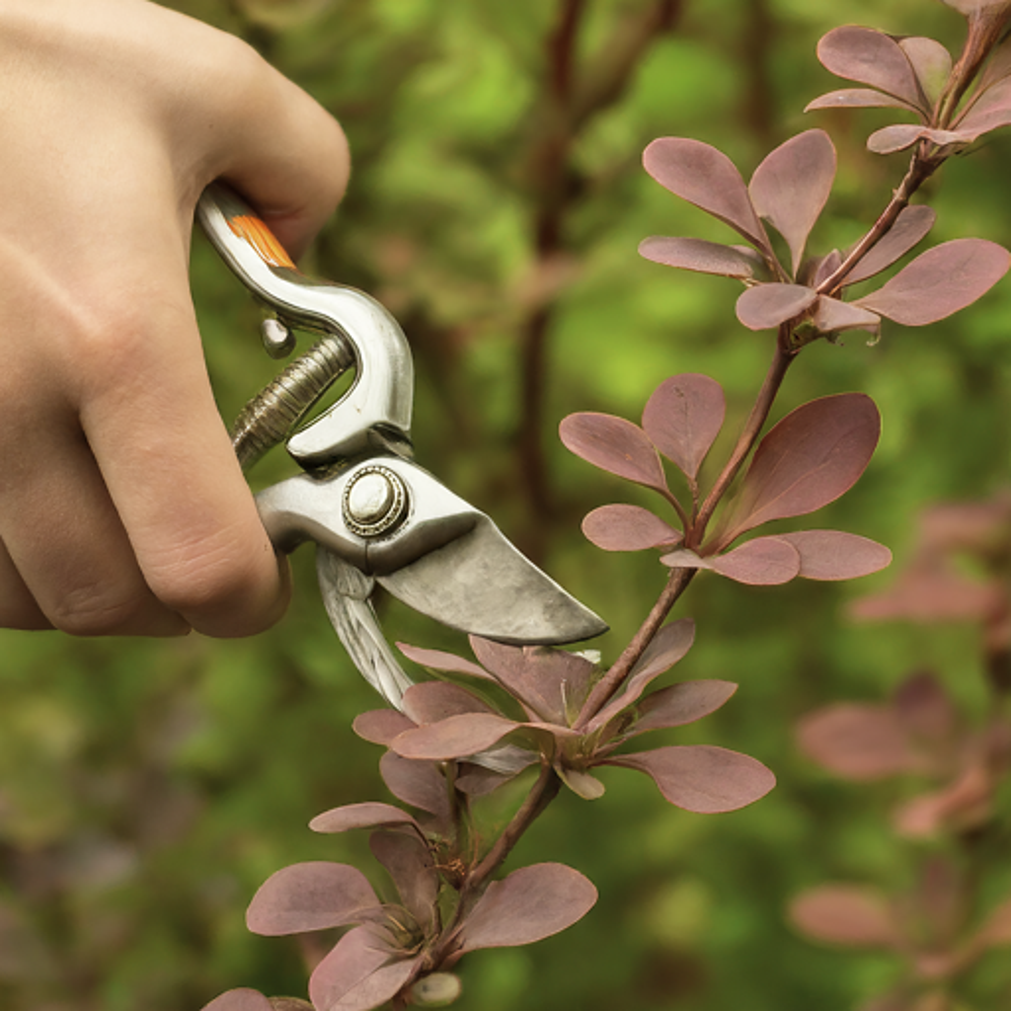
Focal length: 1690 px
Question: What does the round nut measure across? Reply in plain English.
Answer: For the round nut, the width is 0.013 meters.

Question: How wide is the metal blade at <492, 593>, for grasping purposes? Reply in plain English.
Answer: A gripper closing on the metal blade at <492, 593> needs an opening of about 0.018 meters.

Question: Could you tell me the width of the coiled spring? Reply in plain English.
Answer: The coiled spring is roughly 0.009 meters across.

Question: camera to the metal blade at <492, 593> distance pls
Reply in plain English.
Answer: The z-distance from the camera to the metal blade at <492, 593> is 0.307 meters.

